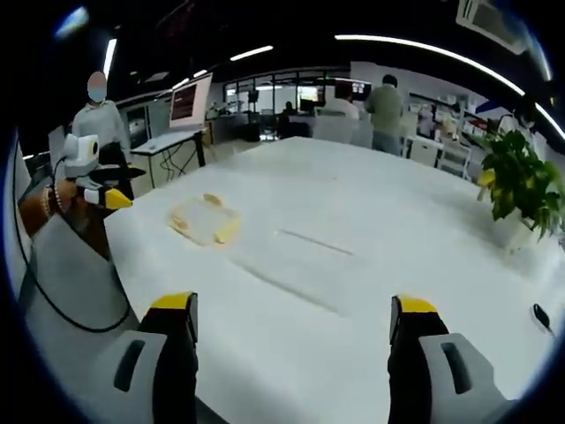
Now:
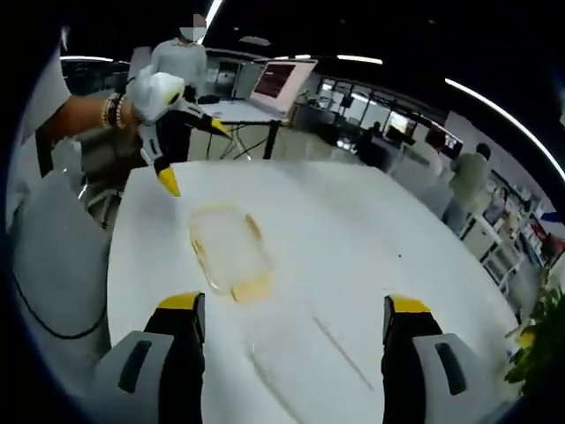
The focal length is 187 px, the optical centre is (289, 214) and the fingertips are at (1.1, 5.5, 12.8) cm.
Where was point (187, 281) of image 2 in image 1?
[181, 252]
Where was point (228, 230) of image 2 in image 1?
[195, 210]
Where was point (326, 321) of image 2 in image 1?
[295, 230]
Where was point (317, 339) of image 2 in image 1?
[291, 242]
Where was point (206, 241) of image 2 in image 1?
[183, 219]
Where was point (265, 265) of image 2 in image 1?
[231, 217]
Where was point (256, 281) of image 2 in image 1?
[229, 227]
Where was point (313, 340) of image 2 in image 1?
[289, 243]
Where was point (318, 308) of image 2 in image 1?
[285, 225]
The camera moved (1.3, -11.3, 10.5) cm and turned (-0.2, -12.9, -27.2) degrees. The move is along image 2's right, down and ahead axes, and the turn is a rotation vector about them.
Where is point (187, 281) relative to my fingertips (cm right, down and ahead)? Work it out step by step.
In image 1: (181, 252)
Lens distortion: too large to triangulate
Estimated depth ≈ 22.7 cm
Right of the camera ≈ -14.6 cm
Down from the camera ≈ 9.6 cm
From the fingertips = (right, down, depth) − fingertips = (-14.6, 9.6, 22.7) − (1.1, 5.5, 12.8) = (-15.7, 4.1, 9.9) cm
Would closing now pinch that exact spot? no
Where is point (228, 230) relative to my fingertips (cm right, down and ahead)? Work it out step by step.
In image 1: (195, 210)
Lens distortion: too large to triangulate
Estimated depth ≈ 33.1 cm
Right of the camera ≈ -11.3 cm
Down from the camera ≈ 2.9 cm
From the fingertips = (right, down, depth) − fingertips = (-11.3, 2.9, 33.1) − (1.1, 5.5, 12.8) = (-12.4, -2.6, 20.3) cm
Would closing now pinch that exact spot? no
